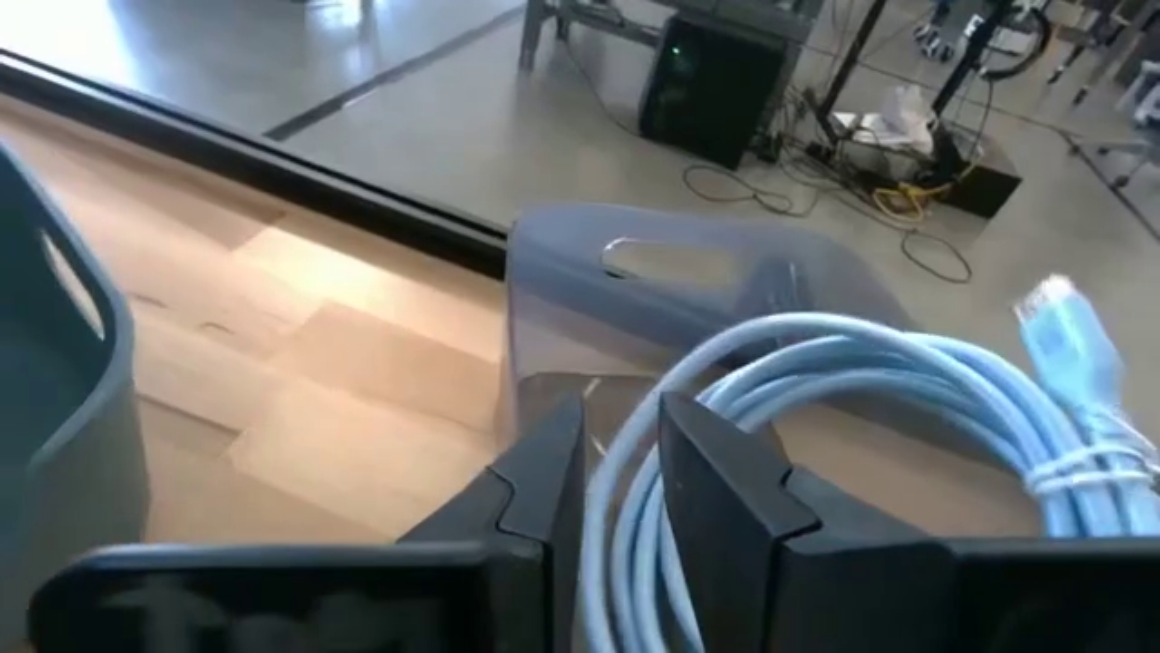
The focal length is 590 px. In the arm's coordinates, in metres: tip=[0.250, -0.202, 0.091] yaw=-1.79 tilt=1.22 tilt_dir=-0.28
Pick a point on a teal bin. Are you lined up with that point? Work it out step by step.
Teal bin: at (75, 479)
Going straight down, the gripper lands at: (552, 650)
Offset right in the picture ≈ -0.112 m
Offset up in the picture ≈ 0.001 m
Picture right, in the arm's axes = (cos(yaw), sin(yaw)) = (cos(-1.79), sin(-1.79)) = (-0.217, -0.976)
Picture up, in the arm's axes = (-sin(yaw), cos(yaw)) = (0.976, -0.217)
Move = offset right * picture right + offset up * picture up = -0.112 * (-0.217, -0.976) + 0.001 * (0.976, -0.217) = (0.025, 0.109) m
New position = tip + move = (0.250, -0.202) + (0.025, 0.109) = (0.275, -0.093) m
Length of the move = sqrt(0.025^2 + 0.109^2) = 0.112 m
Lined up (within 0.02 m)? 0.112 >= 0.02, so no
